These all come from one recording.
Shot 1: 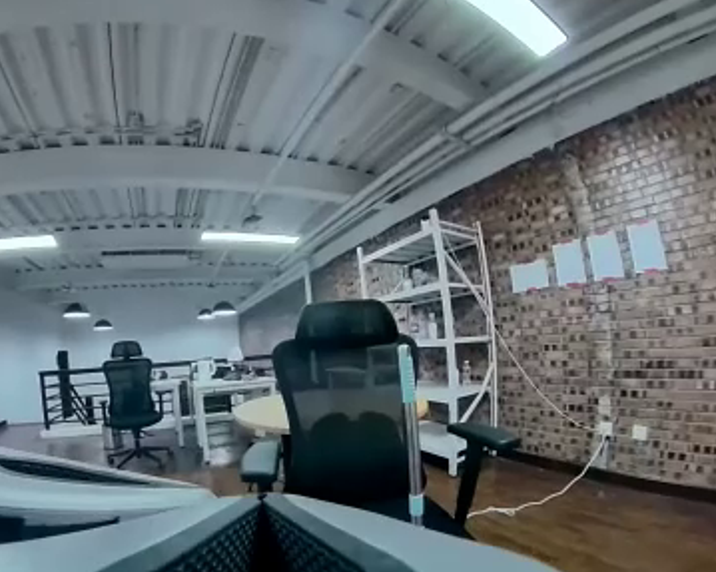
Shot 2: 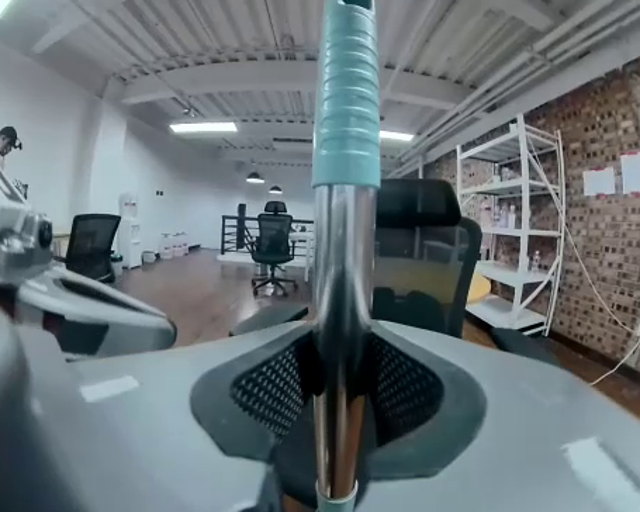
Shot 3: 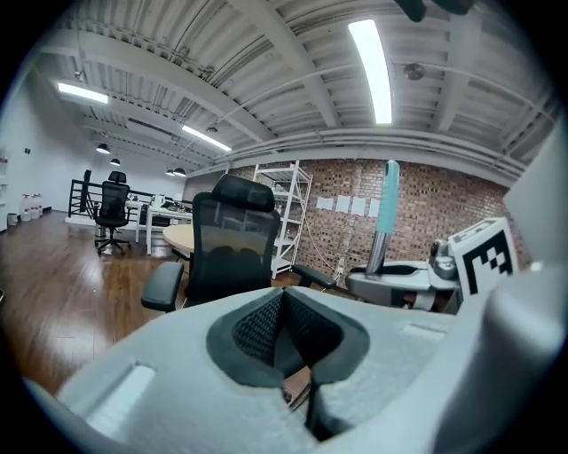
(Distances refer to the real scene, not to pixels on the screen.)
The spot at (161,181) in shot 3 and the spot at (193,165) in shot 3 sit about 1.4 m from each other.
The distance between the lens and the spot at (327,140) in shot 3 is 2.1 m.
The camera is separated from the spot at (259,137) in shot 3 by 2.6 m.
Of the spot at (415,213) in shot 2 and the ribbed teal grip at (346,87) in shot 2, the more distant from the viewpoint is the spot at (415,213) in shot 2.
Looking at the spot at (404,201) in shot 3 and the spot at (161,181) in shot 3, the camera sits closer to the spot at (404,201) in shot 3.
